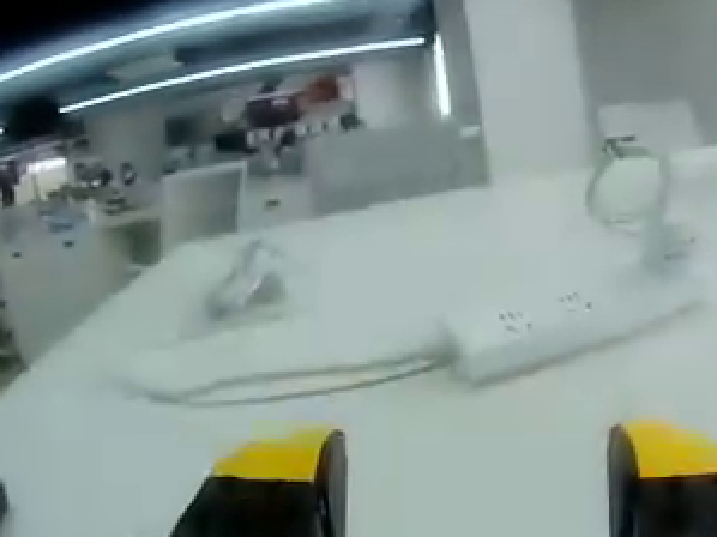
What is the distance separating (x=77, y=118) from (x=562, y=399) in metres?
5.06

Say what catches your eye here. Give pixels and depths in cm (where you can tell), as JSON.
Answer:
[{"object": "charger", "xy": [634, 195]}, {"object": "white power strip", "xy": [576, 322], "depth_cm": 32.2}]

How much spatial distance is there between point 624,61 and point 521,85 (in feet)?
2.59

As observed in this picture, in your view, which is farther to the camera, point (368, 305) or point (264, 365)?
point (368, 305)

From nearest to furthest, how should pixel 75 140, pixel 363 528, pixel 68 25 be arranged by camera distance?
pixel 363 528 < pixel 68 25 < pixel 75 140

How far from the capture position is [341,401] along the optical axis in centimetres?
31.6

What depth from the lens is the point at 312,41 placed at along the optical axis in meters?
4.16

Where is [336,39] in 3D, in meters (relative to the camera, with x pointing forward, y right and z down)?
(4.173, -0.249, -1.997)

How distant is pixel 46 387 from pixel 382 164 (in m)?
1.18

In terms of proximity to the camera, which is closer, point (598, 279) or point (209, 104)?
point (598, 279)

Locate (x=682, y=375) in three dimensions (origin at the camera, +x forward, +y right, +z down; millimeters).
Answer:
(244, 180, 68)

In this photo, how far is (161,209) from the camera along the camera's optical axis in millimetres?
1807

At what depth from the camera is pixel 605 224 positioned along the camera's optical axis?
57.4 centimetres

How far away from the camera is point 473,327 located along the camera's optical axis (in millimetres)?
329

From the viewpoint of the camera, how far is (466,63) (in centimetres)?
287.4

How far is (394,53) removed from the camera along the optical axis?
426.7cm

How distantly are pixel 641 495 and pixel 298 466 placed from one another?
0.07 metres

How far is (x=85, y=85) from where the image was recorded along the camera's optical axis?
4.10 metres
